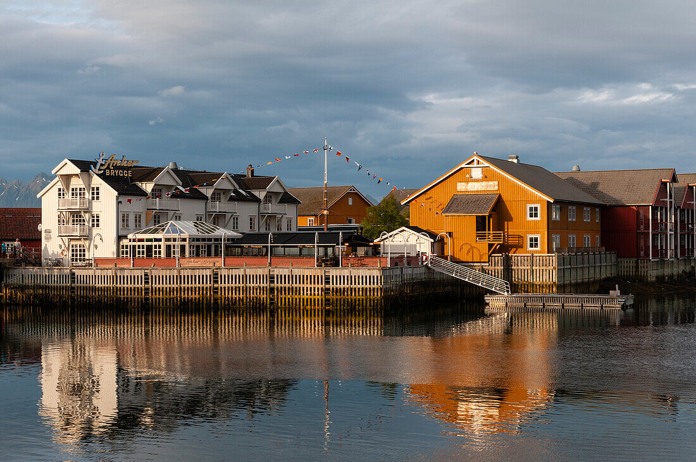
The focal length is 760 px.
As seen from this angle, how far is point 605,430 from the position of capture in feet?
76.3

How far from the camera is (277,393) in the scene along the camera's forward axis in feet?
94.1

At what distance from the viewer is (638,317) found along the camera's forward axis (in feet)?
173

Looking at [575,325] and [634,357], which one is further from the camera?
[575,325]

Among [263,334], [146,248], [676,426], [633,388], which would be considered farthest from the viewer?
[146,248]

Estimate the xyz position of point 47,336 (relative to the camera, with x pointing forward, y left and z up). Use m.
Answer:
(46.19, 18.23, -6.40)

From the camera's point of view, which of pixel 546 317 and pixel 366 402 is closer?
pixel 366 402

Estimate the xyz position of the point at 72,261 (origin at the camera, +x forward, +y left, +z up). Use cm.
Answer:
(7194, 2600, -293)

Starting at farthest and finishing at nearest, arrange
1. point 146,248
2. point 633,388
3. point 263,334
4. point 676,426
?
1. point 146,248
2. point 263,334
3. point 633,388
4. point 676,426

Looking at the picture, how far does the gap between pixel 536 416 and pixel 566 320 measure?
89.3 ft

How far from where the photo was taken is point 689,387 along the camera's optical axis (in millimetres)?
29234

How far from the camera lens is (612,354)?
36750 millimetres

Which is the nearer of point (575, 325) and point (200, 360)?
point (200, 360)

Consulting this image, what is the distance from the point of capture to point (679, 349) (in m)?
38.4

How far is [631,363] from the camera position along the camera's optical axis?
112 ft

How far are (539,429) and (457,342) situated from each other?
57.4ft

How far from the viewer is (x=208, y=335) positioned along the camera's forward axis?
44.6 m

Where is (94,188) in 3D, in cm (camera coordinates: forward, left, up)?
(7100, 2360, 395)

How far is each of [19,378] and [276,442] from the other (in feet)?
50.6

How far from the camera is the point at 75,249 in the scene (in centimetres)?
7238

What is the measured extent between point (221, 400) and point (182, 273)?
34.3 metres

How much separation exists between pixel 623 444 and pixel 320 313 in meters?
34.0

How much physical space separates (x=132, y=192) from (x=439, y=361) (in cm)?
4387
